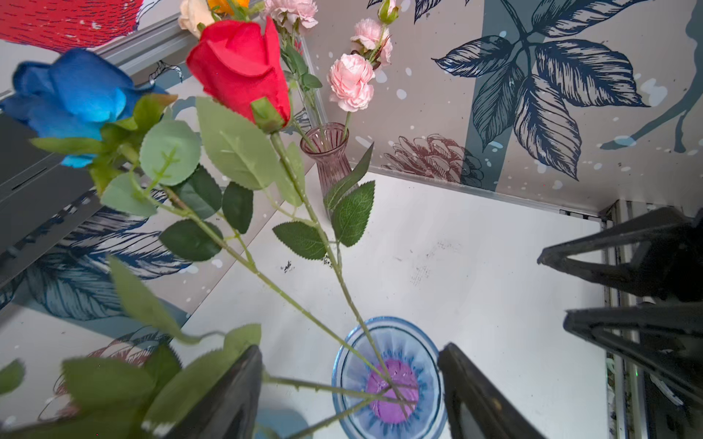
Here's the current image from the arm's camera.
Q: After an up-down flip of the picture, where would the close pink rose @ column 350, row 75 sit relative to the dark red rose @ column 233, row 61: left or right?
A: Right.
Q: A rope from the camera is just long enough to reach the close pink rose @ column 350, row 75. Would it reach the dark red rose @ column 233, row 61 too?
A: Yes.
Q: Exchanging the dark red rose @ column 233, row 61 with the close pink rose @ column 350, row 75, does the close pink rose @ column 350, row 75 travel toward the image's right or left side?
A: Left.
